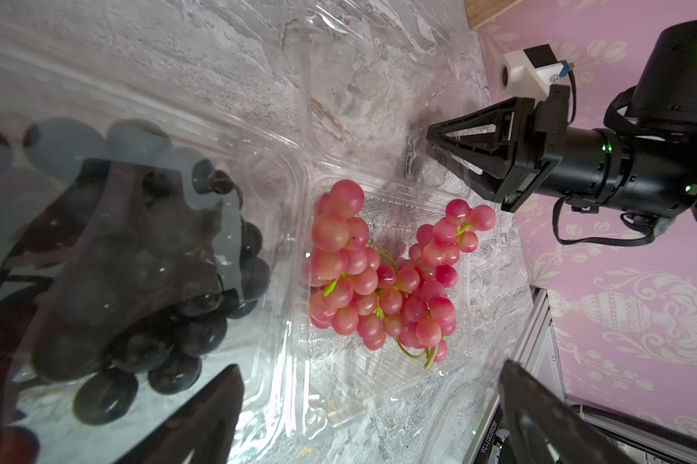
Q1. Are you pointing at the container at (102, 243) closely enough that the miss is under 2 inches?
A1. no

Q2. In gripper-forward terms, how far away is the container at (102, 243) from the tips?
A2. 0.4 inches

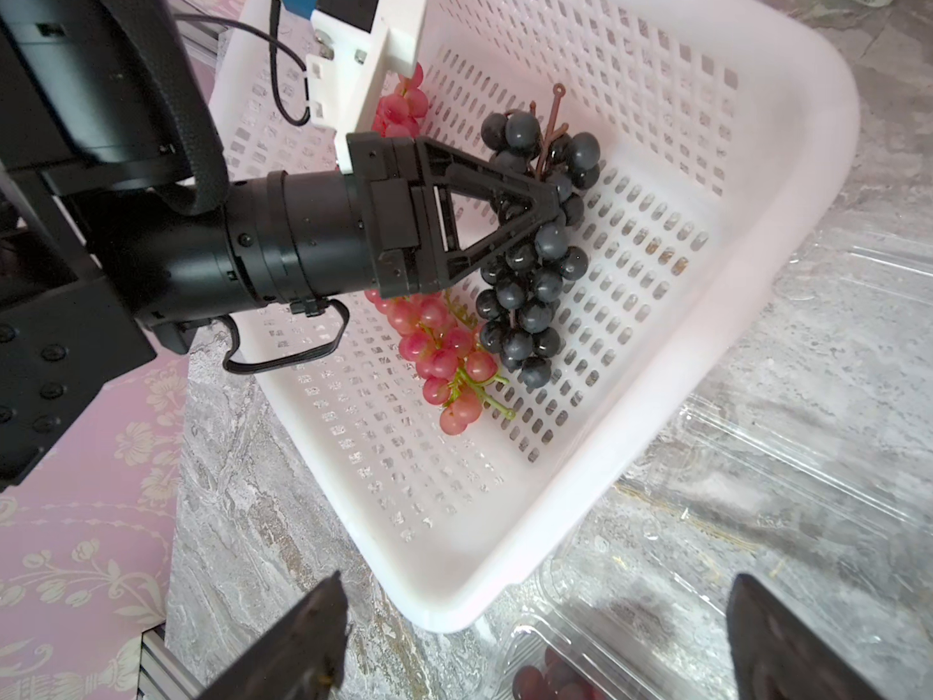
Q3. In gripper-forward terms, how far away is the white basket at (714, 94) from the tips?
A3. 5.2 inches

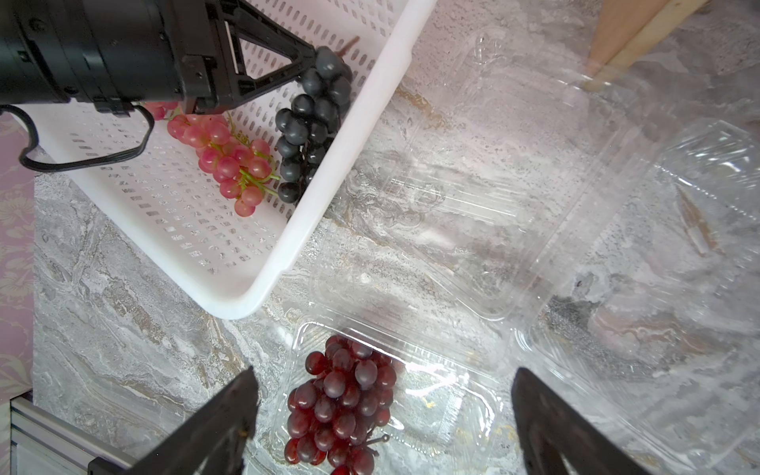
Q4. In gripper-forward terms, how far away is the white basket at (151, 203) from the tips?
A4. 6.0 inches

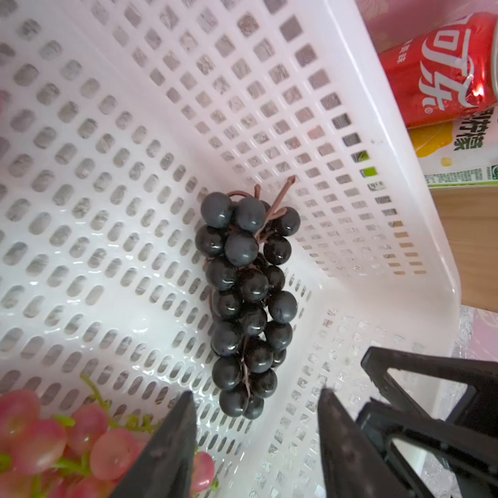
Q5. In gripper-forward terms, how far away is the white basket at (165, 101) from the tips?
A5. 4.1 inches

